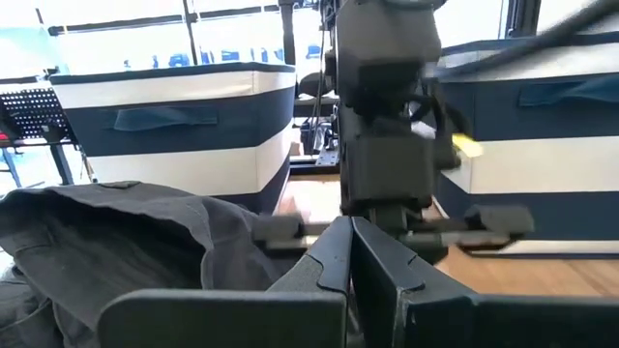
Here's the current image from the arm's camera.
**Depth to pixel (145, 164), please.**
41.7cm

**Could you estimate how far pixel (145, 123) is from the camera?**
38.8cm

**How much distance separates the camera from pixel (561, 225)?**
40.5cm

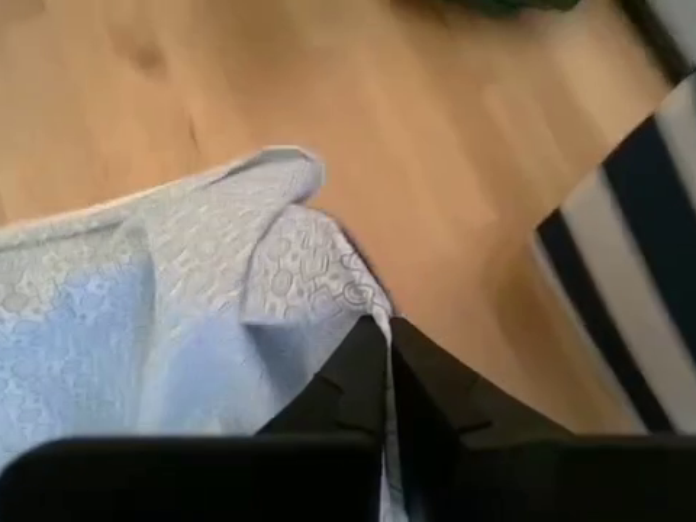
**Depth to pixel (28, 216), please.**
43.5cm

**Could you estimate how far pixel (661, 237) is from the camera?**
26.7cm

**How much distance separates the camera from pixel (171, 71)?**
48.0cm

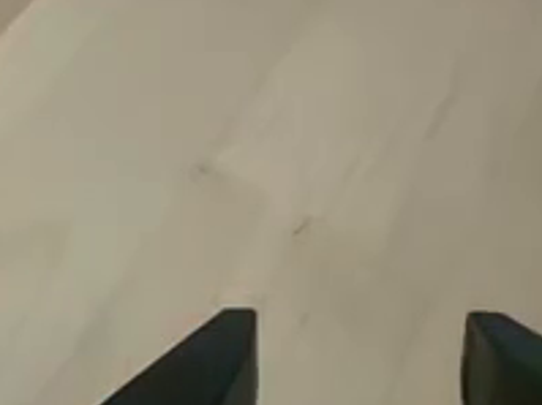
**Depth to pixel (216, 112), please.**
17.1cm

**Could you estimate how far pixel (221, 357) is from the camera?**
9.0cm

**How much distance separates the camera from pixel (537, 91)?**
18.6cm

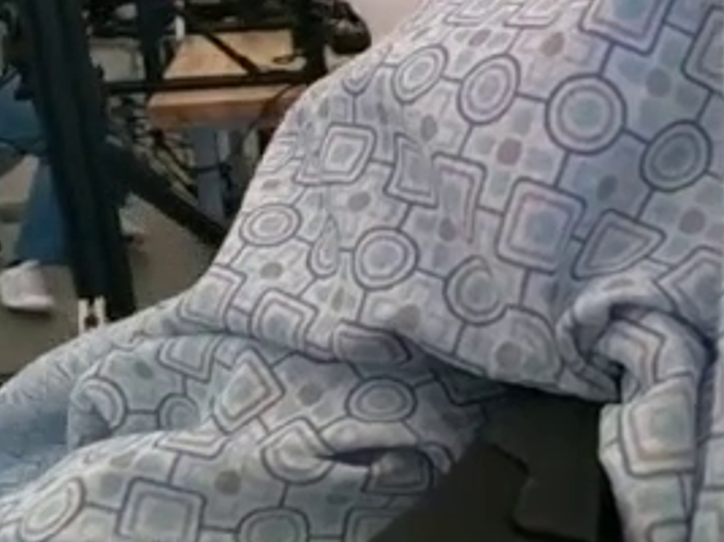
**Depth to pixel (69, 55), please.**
71.4cm

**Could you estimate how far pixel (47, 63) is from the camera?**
71.2cm

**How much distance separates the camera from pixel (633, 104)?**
9.1cm

